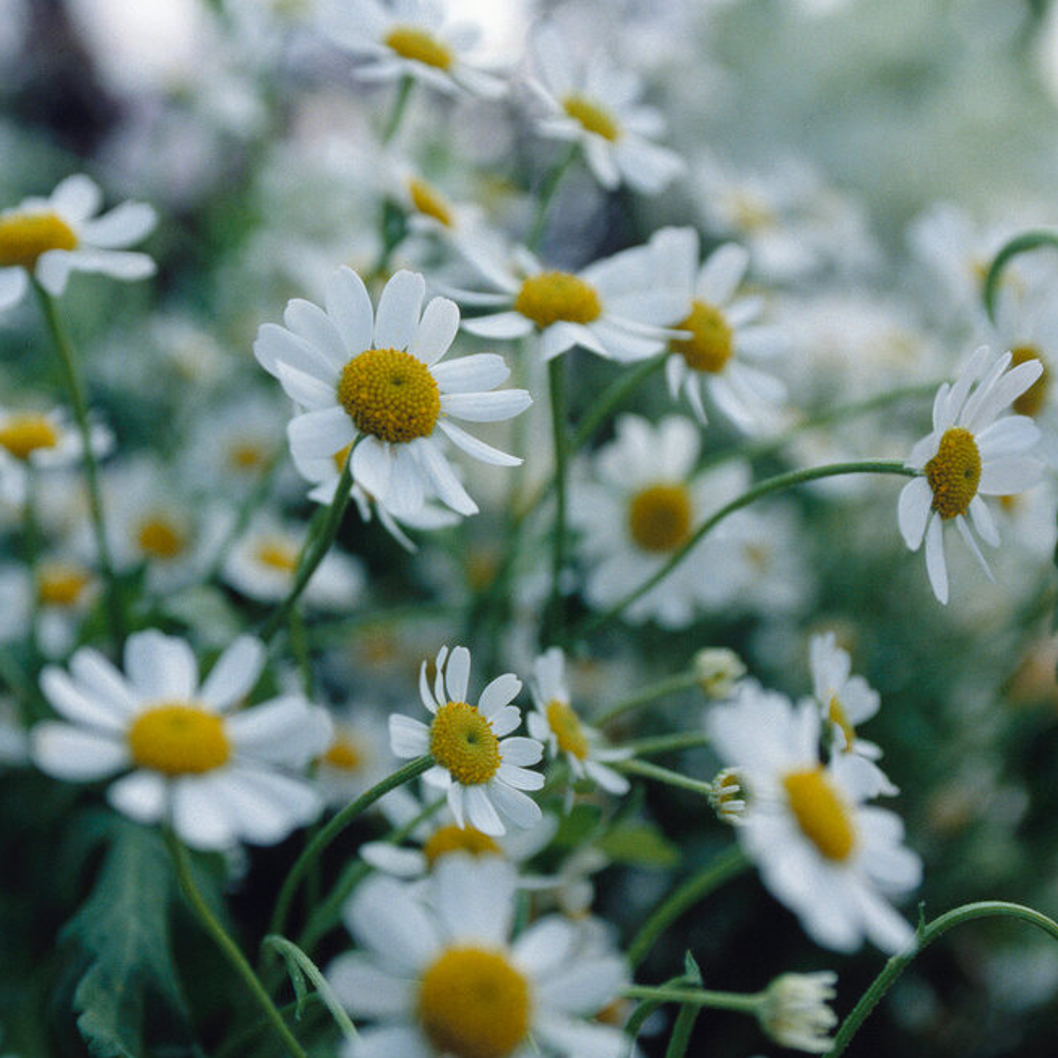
The estimated distance from the white daisy flower seen at (474, 1000) to the daisy with drooping petal seen at (184, 742) is 0.03 metres.
Looking at the daisy with drooping petal seen at (184, 742) and pixel (112, 940), what sits nearer the lens is the daisy with drooping petal seen at (184, 742).
Seen from the camera, the white daisy flower seen at (474, 1000) lies at a depth of 0.10 metres.
Depth-wise, of pixel (485, 938) and pixel (364, 338), the nearer is pixel (485, 938).
The actual distance between pixel (364, 338) and pixel (485, 938) is close to 0.06 metres.
